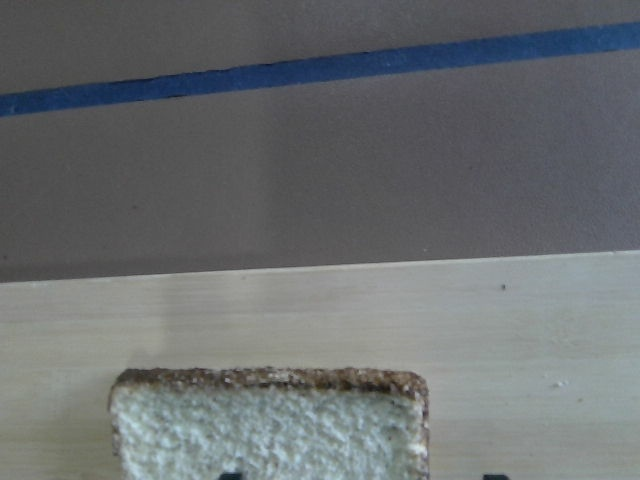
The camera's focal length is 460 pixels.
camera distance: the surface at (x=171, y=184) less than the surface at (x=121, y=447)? No
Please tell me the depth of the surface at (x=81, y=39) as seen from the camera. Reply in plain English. Estimated at 20.3 centimeters.
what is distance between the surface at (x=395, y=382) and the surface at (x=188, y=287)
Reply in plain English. ~8.5 centimeters
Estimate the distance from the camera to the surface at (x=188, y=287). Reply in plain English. About 17.8 centimeters.
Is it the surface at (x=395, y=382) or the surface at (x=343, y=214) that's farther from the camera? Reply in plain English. the surface at (x=343, y=214)
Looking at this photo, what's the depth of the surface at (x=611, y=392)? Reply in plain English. 15.4 centimeters, roughly.
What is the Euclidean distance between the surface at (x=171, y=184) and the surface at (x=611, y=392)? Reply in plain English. It's about 18.0 centimeters.
